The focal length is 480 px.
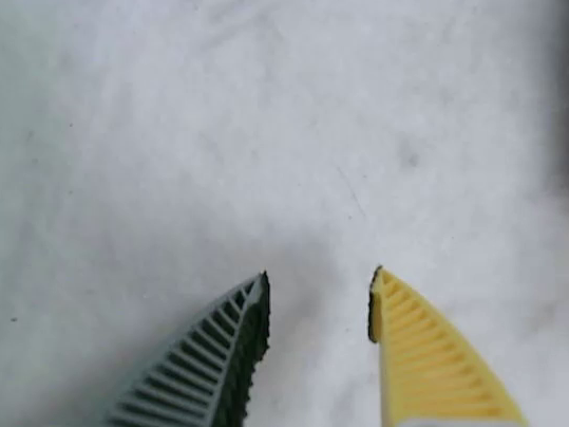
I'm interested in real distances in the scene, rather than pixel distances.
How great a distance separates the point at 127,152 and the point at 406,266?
9.7 cm

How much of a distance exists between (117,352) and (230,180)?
0.063 meters

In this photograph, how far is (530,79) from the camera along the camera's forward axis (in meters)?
0.156

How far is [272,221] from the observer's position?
15.3 centimetres

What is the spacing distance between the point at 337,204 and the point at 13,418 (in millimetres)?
117

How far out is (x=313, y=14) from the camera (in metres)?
0.160

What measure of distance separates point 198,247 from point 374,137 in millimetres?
67

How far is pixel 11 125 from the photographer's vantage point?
6.20 inches

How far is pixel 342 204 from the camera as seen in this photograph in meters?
0.153

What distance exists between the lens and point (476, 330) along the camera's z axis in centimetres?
14.7

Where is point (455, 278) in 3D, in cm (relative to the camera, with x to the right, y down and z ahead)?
(5.4, 2.1, 15.0)

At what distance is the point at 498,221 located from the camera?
0.152 meters

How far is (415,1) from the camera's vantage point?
0.160 meters

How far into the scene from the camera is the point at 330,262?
0.151 meters

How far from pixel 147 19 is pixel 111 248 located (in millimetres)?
77

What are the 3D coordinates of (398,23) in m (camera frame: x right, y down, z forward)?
(0.039, -0.064, 0.159)

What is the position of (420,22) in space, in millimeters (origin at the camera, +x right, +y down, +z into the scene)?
(46, -65, 159)

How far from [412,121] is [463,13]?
0.139ft
